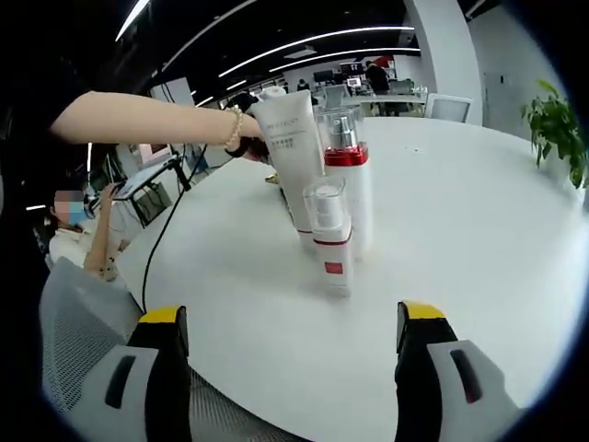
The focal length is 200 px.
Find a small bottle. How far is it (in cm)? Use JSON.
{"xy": [329, 218], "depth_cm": 13.0}
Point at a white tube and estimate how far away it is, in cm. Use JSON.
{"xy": [285, 117], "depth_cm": 16.3}
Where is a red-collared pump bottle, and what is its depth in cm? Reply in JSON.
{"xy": [346, 158], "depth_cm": 15.2}
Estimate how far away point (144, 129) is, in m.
0.183
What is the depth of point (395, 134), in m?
0.572
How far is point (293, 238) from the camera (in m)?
0.286
